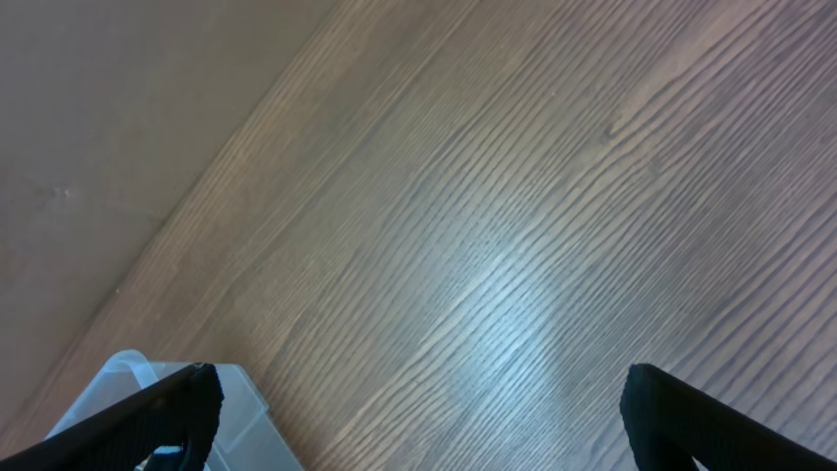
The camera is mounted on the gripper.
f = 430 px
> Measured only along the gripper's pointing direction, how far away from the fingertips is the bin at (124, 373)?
21.7 centimeters
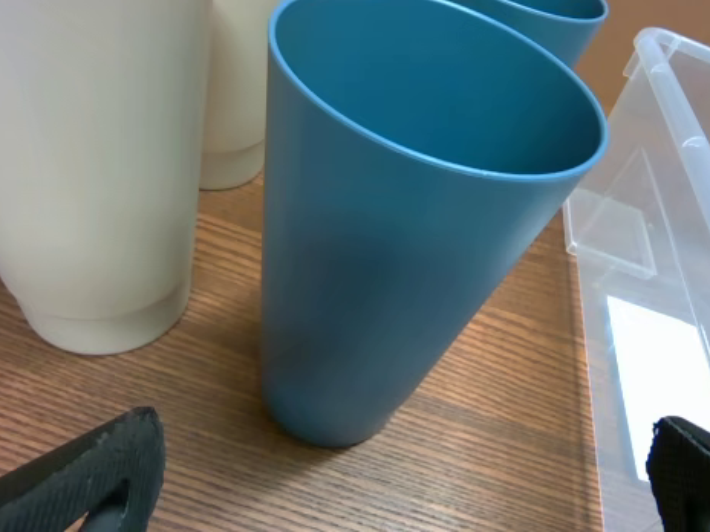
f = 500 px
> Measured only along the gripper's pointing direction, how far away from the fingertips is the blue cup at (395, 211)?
3.3 centimeters
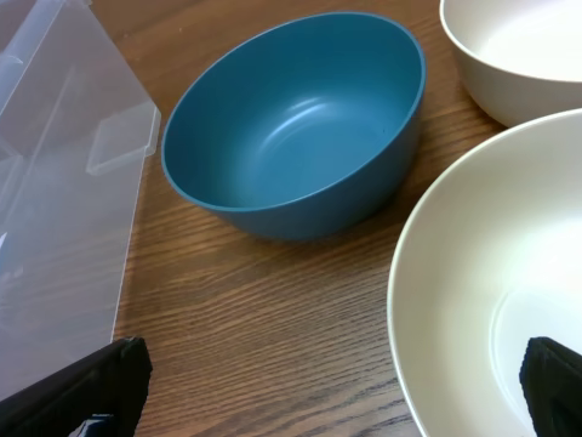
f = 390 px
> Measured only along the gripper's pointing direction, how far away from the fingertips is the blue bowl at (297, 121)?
23.7 centimeters
